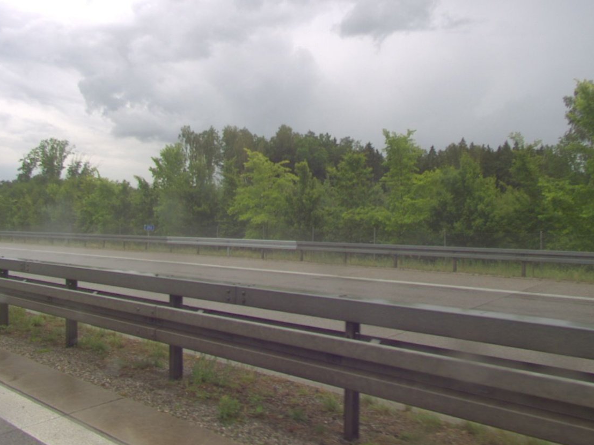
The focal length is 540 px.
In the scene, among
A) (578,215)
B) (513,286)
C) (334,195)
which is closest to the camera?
(513,286)

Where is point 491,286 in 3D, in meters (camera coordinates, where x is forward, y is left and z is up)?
(12.91, -4.60, -1.47)

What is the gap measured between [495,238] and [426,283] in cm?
687

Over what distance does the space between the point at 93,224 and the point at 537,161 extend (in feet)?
92.2

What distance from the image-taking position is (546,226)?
703 inches

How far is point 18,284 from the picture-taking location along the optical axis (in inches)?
562

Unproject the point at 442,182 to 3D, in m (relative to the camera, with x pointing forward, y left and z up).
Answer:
(20.45, -5.53, 1.48)

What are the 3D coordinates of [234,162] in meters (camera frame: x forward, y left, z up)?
(28.07, 3.32, 3.11)

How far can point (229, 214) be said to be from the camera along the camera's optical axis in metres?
27.3

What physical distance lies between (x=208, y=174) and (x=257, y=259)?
8920 millimetres

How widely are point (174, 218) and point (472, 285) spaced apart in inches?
812

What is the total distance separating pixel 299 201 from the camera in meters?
24.6

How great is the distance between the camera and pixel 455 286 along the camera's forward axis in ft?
42.9

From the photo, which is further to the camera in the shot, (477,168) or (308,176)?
(308,176)

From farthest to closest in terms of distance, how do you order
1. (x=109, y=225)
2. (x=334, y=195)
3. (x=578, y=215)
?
(x=109, y=225)
(x=334, y=195)
(x=578, y=215)

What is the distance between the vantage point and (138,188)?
32455 millimetres

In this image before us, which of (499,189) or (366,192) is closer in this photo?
(499,189)

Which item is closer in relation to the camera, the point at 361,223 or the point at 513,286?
the point at 513,286

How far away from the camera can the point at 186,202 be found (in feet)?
94.6

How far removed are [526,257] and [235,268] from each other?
8.90 meters

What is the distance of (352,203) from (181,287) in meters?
11.2

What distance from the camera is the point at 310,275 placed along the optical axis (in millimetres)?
15682

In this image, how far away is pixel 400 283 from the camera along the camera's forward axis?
13799 millimetres
